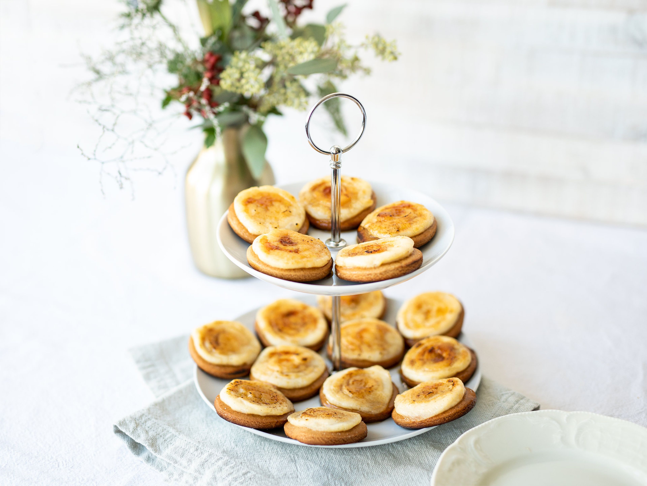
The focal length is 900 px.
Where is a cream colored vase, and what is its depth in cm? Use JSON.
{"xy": [217, 199], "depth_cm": 91.1}
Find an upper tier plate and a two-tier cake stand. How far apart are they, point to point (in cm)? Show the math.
Upper tier plate: pixel (351, 238), depth ≈ 72.1 cm
Two-tier cake stand: pixel (340, 284), depth ≈ 64.2 cm
Difference in the image plane ≈ 3.5 cm
Depth difference = 72.1 - 64.2 = 7.9 cm
Distance = √(difference in the image plane² + depth difference²) = √(3.5² + 7.9²) = 8.6 cm
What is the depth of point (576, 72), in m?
1.070
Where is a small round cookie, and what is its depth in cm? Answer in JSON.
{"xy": [378, 260], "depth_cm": 63.1}
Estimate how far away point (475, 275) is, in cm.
98.2
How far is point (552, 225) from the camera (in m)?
1.104
